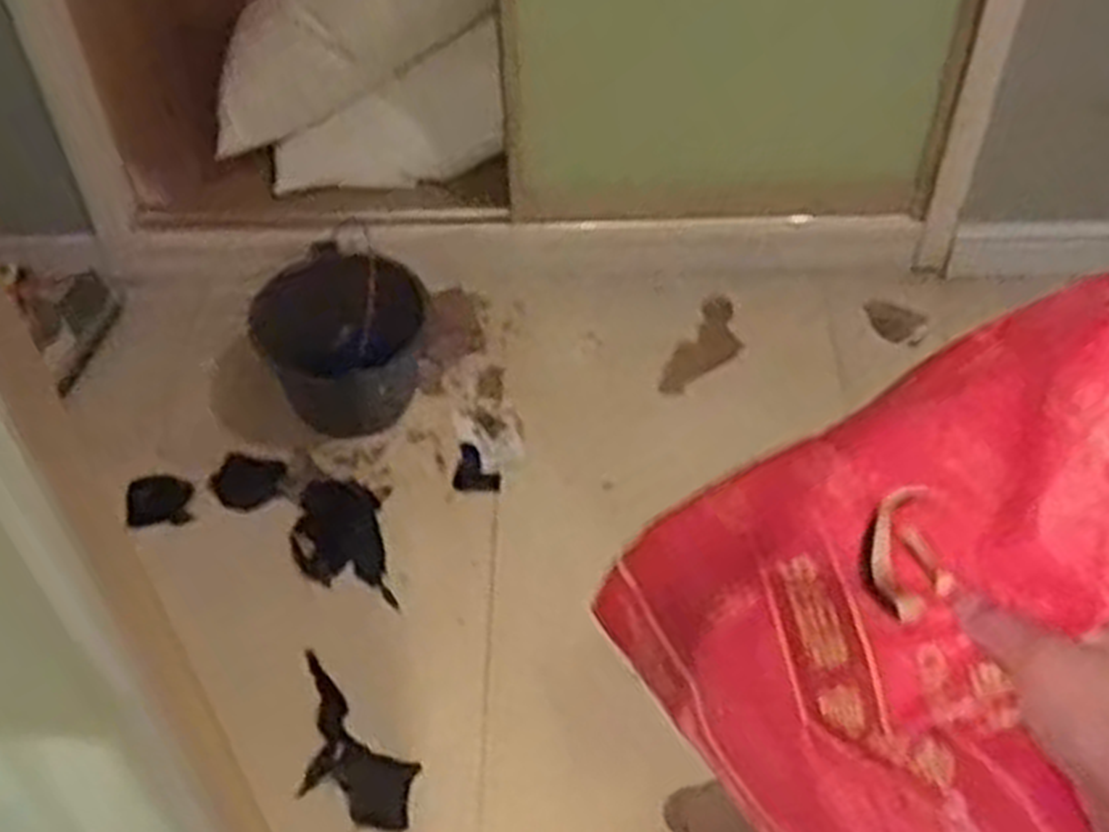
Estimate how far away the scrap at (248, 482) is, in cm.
185.5
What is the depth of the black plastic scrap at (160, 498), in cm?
184.5
